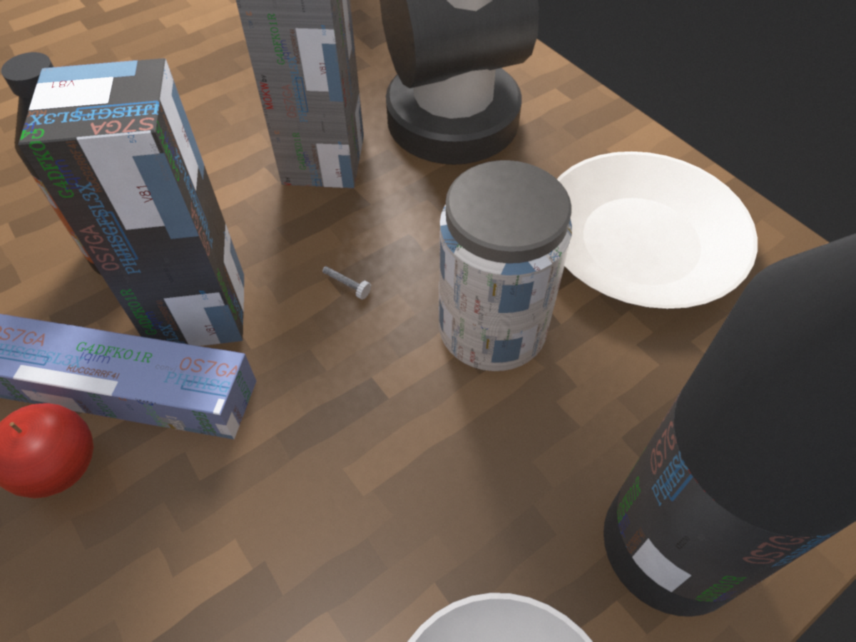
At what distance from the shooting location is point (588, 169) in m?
0.60

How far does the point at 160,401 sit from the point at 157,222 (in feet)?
0.40

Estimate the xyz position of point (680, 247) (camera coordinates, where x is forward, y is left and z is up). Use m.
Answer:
(0.568, -0.213, 0.062)

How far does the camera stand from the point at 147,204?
39.5cm

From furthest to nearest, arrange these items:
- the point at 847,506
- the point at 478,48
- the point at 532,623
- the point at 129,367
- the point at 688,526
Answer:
1. the point at 478,48
2. the point at 129,367
3. the point at 532,623
4. the point at 688,526
5. the point at 847,506

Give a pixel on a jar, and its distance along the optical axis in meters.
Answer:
(501, 262), 0.402 meters

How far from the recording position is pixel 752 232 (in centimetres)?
55.0

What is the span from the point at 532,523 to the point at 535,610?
0.229 ft

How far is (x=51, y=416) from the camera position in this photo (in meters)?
0.43

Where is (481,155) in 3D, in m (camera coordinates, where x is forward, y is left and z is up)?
(0.626, -0.050, 0.154)

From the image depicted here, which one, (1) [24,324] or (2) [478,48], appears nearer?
(1) [24,324]

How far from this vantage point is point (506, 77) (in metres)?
0.65

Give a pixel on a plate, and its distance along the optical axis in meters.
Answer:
(656, 230), 0.579 meters

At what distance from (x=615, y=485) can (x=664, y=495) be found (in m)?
0.13

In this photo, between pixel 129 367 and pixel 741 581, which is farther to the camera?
pixel 129 367

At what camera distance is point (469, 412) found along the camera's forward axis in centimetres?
48.5

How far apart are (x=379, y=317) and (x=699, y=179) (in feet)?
1.01

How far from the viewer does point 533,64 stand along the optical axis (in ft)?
2.37

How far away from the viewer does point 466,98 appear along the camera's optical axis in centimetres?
60.3
